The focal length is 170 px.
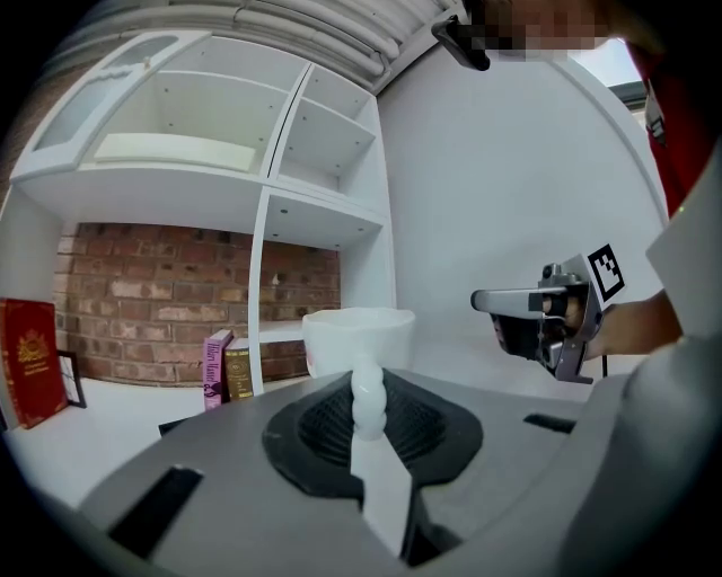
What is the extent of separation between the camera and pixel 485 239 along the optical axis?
0.509 metres

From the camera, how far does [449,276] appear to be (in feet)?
2.021

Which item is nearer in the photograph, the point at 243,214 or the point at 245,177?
the point at 245,177

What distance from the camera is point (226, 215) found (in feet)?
1.062

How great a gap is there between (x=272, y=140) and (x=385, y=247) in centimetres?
33.9

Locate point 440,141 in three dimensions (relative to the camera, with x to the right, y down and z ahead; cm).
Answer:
(37.2, -69.7, 62.3)

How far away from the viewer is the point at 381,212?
40.8cm

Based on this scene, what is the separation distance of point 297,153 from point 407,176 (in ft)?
1.853

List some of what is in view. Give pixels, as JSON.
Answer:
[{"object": "shelf", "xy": [169, 186]}]

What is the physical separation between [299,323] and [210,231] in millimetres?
413

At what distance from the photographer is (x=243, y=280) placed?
469 millimetres

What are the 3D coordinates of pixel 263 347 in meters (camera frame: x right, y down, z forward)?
(-0.315, 0.193, 0.483)

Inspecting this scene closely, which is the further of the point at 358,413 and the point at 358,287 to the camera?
the point at 358,287

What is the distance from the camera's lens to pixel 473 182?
53.0cm

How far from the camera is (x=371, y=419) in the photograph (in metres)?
0.088

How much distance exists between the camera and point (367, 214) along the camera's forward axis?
1.225ft

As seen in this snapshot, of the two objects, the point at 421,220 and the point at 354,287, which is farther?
the point at 421,220

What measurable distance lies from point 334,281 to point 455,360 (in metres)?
0.556
